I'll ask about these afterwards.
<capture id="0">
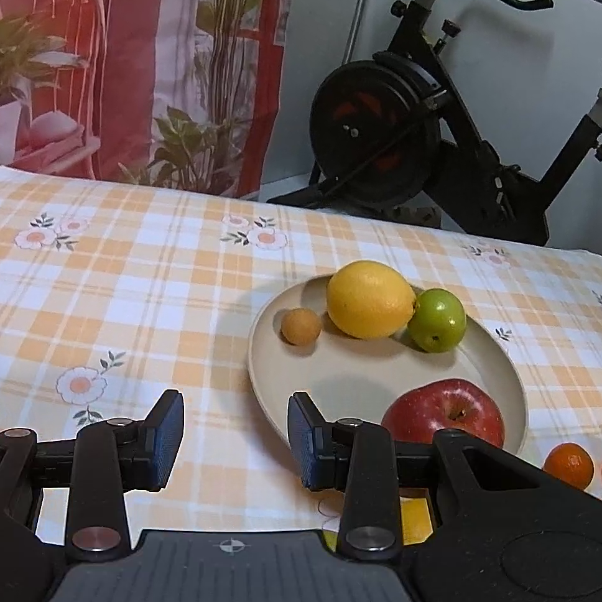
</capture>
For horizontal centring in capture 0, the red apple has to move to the left.
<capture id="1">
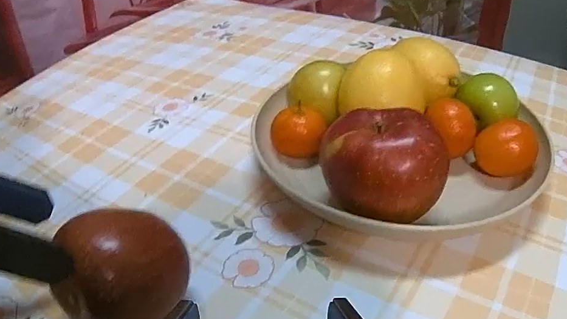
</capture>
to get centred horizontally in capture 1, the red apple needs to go left.
